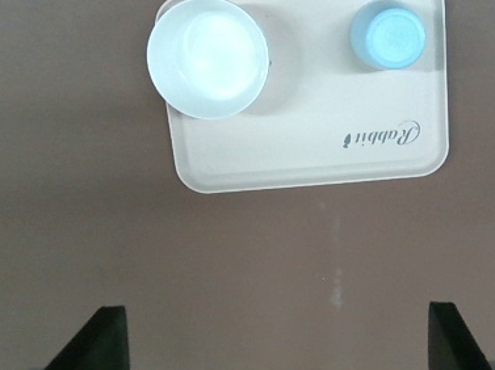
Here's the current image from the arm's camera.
Prompt: Is the light blue cup at 385,30 sitting left or right of the fingertips?
Response: Right.

Prompt: In the camera on the hand, the light blue cup at 385,30 is how much up or down from the gripper center line?
Response: 11.7cm up.

Prompt: Is the gripper going to be short of the light blue cup at 385,30 even after moving 40cm in the direction it points?
Response: No.

